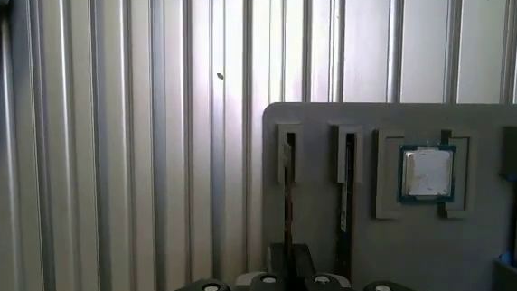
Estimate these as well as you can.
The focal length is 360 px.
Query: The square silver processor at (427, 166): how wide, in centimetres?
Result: Roughly 3 centimetres.
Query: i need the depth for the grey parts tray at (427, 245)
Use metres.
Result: Approximately 0.24 metres.
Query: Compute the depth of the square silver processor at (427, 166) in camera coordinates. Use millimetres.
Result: Its depth is about 225 millimetres.
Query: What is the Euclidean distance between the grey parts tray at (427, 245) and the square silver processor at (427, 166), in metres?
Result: Around 0.06 metres.
